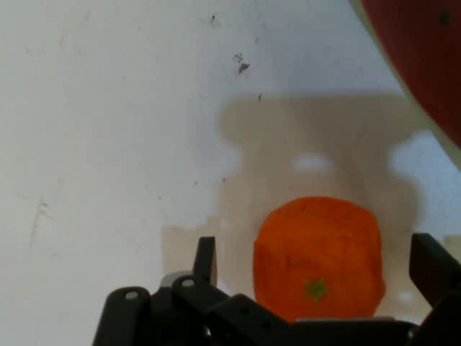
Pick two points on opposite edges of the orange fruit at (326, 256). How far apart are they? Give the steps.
Physical span ≈ 5.4 cm
Edges: (253, 261), (381, 254)
Span in pixels = sqrt((381 - 253)^2 + (261 - 254)^2) = 128 px
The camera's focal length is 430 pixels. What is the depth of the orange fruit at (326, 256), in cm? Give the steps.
Depth = focal length * physical span / span in pixels = 430 * 5.4 / 128 = 18.1 cm
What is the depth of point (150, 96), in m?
0.250
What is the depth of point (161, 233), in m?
0.255
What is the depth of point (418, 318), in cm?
21.6
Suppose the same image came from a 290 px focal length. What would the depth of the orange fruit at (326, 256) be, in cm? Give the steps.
Depth = focal length * physical span / span in pixels = 290 * 5.4 / 128 = 12.2 cm
